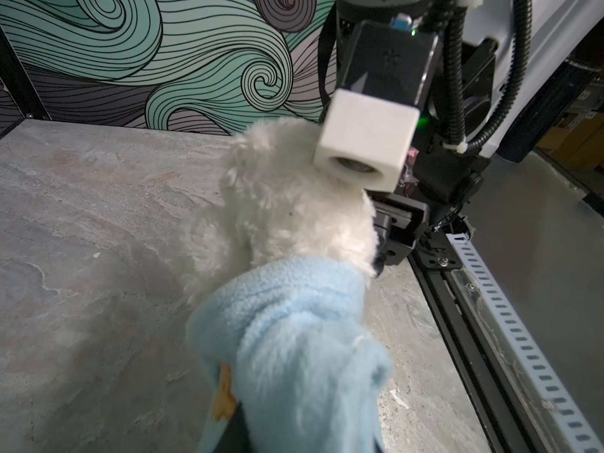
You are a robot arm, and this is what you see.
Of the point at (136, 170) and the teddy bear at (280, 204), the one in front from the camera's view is the teddy bear at (280, 204).
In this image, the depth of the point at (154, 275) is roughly 32.4 cm.
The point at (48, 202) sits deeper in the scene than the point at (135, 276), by 5.4 cm.
